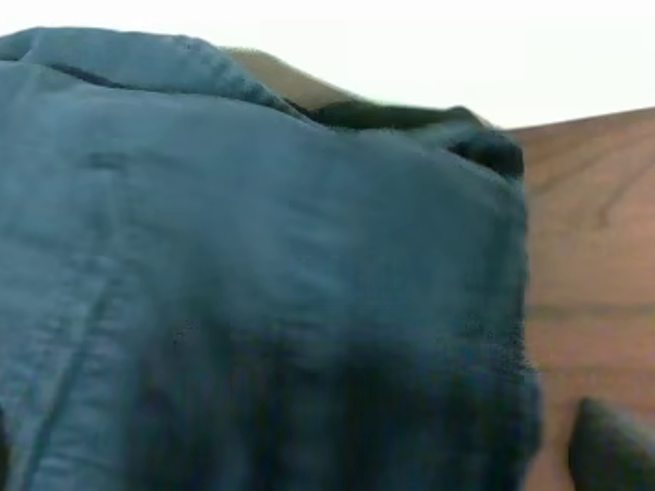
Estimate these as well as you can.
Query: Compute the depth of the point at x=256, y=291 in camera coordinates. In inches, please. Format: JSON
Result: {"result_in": 7.5}
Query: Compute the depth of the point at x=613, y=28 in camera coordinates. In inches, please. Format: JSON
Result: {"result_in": 10.3}
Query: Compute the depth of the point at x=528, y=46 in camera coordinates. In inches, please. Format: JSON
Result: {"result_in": 10.4}
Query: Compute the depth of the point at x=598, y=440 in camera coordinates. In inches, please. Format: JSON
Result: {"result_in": 3.4}
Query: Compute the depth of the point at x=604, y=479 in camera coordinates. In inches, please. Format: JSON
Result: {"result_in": 3.4}
